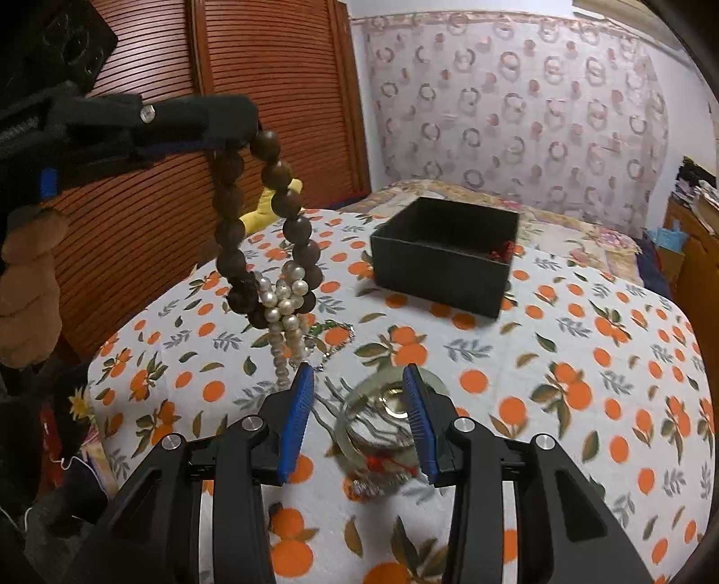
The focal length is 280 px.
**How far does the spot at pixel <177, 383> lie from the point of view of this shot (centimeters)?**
Roughly 20.7 cm from the viewpoint.

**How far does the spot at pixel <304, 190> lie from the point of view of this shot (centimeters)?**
Roughly 107.1 cm from the viewpoint.

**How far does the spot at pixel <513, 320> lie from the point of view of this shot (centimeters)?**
Roughly 22.1 cm from the viewpoint.

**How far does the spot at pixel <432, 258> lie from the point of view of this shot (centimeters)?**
Roughly 22.6 cm from the viewpoint.

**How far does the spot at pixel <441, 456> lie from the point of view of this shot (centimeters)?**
Roughly 6.9 cm from the viewpoint.

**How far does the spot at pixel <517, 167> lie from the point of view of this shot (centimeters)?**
Roughly 155.6 cm from the viewpoint.

